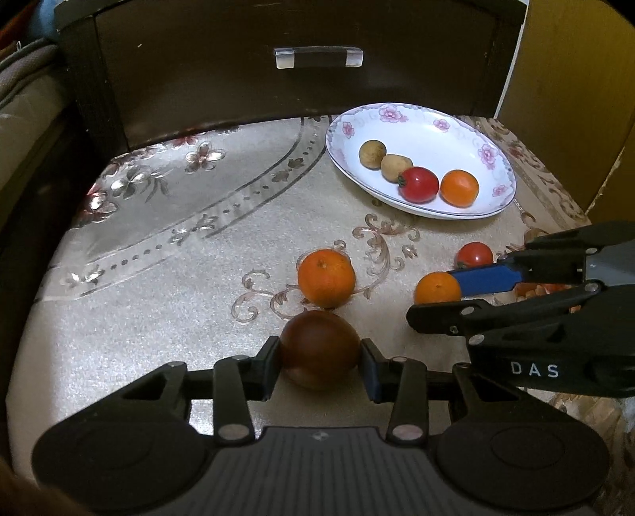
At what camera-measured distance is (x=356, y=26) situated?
0.726 ft

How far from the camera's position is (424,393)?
7.7 centimetres

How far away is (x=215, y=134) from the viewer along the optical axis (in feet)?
0.920

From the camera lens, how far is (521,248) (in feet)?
0.709

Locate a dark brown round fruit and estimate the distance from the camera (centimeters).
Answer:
(320, 347), 12.5 centimeters

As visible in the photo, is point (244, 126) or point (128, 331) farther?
point (244, 126)

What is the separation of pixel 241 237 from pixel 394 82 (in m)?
0.255

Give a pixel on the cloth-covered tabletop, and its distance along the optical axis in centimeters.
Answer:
[159,246], 20.3 centimeters

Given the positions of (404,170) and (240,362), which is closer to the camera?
(240,362)

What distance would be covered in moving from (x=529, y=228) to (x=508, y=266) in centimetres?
13.1

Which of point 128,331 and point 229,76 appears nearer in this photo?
point 128,331

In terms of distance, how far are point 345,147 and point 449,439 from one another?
255 millimetres

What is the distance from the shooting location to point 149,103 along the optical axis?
0.236 m

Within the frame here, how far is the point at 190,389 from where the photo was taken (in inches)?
3.29

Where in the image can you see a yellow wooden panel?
(576,79)

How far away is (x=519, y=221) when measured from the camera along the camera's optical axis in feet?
0.768

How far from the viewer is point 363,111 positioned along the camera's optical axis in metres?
0.274

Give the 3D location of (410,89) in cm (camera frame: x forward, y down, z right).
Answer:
(29.3, -22.4, 10.9)

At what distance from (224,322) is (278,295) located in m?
0.039

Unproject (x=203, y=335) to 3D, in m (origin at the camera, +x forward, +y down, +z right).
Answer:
(0.169, 0.037, -0.071)
